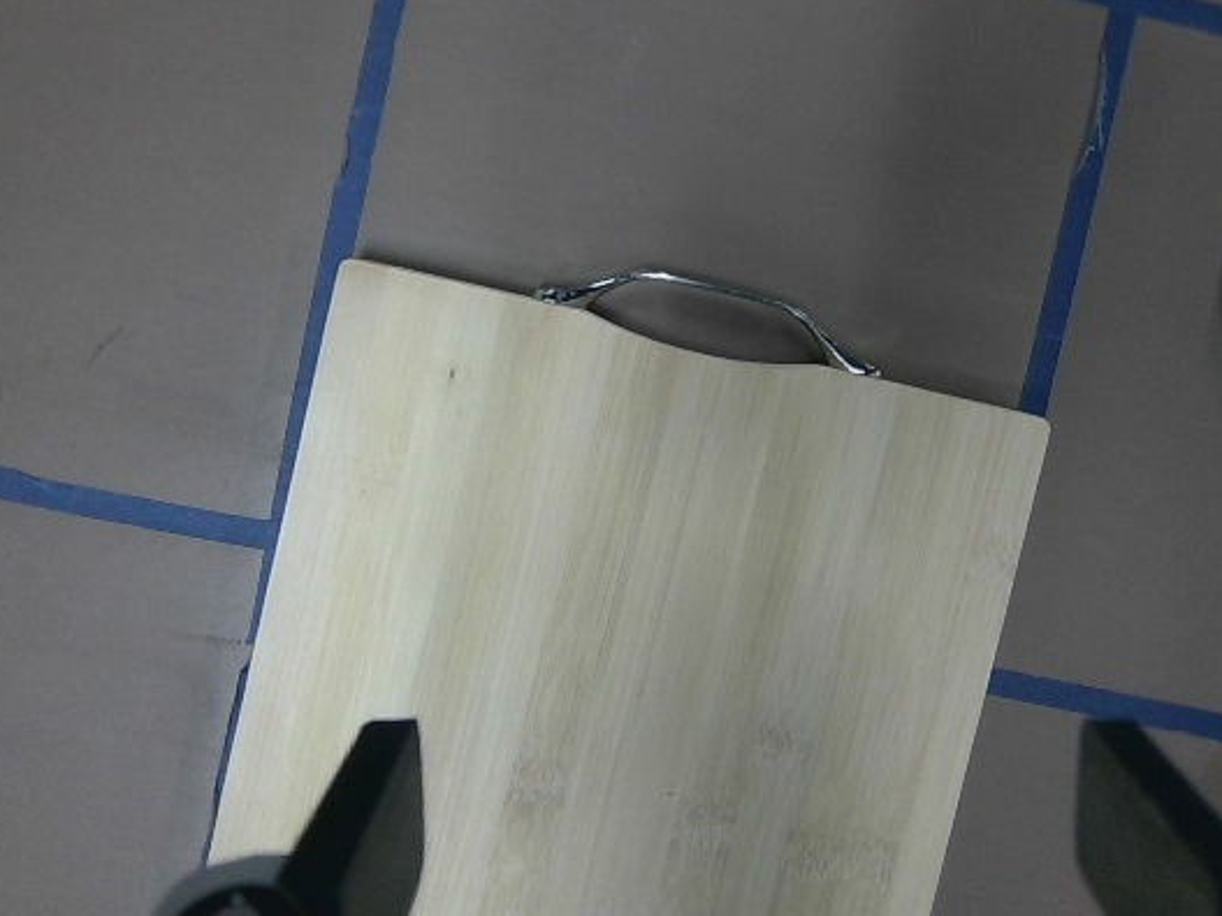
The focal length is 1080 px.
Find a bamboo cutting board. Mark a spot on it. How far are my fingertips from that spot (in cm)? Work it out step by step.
Where the fingertips would meet: pixel (741, 749), depth ≈ 16.0 cm
Bamboo cutting board: pixel (652, 618), depth ≈ 35.8 cm
Forward = object depth − fingertip depth = 35.8 − 16.0 = 19.8 cm
Right of the fingertips ≈ -1.4 cm
Down from the fingertips ≈ 2.7 cm
Distance = √(forward² + right² + down²) = √(19.8² + (-1.4)² + 2.7²) = 20.0 cm
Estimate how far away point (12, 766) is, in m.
0.37
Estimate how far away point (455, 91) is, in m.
0.36
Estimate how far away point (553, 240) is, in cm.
36.3
